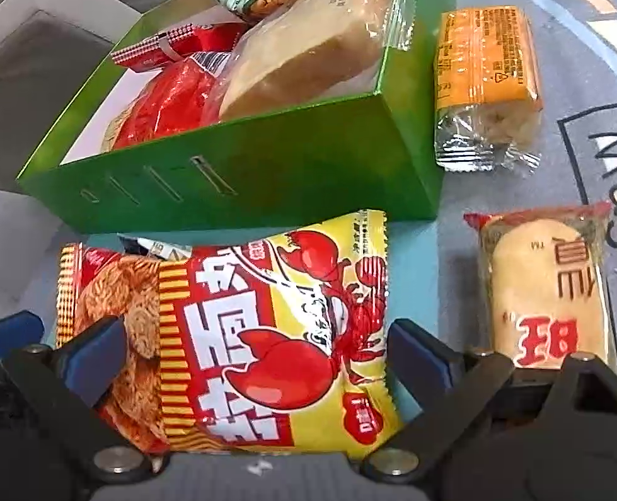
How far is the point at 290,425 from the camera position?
0.129m

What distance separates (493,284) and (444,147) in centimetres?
6.1

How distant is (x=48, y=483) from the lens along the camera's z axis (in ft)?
0.157

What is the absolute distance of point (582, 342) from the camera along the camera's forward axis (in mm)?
111

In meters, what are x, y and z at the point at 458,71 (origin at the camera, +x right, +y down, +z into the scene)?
(0.063, -0.071, 0.175)

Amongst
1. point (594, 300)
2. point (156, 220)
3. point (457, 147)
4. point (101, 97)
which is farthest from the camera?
point (101, 97)

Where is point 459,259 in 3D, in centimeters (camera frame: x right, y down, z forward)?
(5.7, 0.4, 17.0)

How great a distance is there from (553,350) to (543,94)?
131 mm

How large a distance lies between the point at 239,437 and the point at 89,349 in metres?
0.054

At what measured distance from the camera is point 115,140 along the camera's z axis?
27.6 centimetres

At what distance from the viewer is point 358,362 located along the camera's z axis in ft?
0.428

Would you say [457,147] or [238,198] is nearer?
[457,147]

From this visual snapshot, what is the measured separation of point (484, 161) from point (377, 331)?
84 mm

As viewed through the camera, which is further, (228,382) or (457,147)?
(457,147)

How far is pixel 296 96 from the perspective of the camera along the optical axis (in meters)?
0.202

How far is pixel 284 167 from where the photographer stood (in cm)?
18.3

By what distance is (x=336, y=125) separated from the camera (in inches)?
6.09

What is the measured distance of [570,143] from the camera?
0.171 meters

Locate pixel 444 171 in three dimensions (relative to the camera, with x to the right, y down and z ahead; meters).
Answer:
(0.058, -0.033, 0.193)

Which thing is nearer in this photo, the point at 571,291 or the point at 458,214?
the point at 571,291

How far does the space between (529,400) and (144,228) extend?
244 mm

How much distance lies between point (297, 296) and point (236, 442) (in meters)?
0.047

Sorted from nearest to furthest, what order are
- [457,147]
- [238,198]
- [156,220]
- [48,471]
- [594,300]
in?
1. [48,471]
2. [594,300]
3. [457,147]
4. [238,198]
5. [156,220]
